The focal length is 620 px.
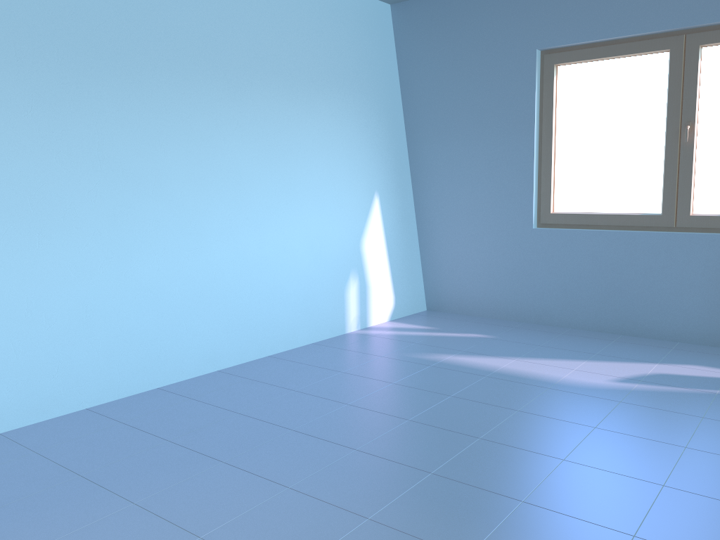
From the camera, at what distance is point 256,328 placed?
383 cm

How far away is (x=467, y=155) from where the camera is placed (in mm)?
4822

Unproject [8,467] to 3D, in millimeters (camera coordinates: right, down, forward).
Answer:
(-1364, 765, 2417)

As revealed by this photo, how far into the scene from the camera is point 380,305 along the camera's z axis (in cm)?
474

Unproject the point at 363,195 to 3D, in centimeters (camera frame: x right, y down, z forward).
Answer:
(3, -55, 464)

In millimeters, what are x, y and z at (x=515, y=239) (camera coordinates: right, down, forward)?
(1161, -229, 4668)

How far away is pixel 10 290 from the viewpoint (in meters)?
2.74

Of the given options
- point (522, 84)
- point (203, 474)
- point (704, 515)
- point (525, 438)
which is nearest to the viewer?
point (704, 515)

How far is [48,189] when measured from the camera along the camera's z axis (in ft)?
9.28

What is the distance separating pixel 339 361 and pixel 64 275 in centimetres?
161

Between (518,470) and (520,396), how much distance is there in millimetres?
828

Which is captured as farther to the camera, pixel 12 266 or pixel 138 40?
pixel 138 40

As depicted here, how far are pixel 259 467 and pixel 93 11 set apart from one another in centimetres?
230

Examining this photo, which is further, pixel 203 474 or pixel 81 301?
pixel 81 301

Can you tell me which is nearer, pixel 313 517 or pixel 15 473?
pixel 313 517

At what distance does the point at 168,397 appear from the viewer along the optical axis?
3.18 metres

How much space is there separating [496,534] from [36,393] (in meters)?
2.14

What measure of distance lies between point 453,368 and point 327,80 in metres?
2.20

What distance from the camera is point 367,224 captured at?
4.65m

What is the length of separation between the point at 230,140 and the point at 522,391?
7.09 ft

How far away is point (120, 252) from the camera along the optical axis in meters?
3.12

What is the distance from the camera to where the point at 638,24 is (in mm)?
3980

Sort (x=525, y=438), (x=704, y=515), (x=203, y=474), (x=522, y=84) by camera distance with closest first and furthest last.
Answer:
(x=704, y=515) → (x=203, y=474) → (x=525, y=438) → (x=522, y=84)
